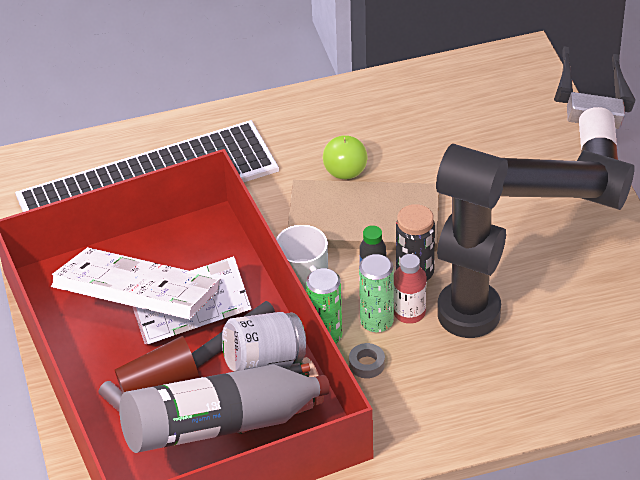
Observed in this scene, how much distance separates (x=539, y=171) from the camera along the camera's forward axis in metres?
2.867

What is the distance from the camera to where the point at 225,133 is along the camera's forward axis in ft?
10.848

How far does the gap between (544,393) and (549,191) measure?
12.25 inches

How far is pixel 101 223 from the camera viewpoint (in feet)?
10.263

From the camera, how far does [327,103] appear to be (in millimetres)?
3376

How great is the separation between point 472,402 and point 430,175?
49.8 cm

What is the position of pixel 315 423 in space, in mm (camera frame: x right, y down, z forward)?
(-7, 280, 2881)

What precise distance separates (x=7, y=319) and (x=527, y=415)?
1.744 meters

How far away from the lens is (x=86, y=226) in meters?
3.119

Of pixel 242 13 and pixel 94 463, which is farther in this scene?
pixel 242 13

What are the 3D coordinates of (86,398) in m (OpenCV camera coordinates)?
(-0.362, 0.246, 2.928)

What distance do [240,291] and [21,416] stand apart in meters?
1.245

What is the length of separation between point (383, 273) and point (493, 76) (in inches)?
25.44

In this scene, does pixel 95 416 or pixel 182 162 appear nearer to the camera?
pixel 95 416

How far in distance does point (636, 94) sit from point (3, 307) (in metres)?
1.658

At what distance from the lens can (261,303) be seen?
3.051m

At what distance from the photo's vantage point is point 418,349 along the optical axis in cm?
297.9

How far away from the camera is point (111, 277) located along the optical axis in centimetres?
291.6

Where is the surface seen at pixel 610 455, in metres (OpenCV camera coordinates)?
(0.612, 0.454, 3.978)

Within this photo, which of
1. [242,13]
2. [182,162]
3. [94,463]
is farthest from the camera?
[242,13]

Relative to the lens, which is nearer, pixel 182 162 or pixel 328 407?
pixel 328 407

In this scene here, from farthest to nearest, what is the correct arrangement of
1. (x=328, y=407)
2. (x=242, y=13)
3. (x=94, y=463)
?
(x=242, y=13) > (x=328, y=407) > (x=94, y=463)

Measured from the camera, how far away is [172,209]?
124.92 inches
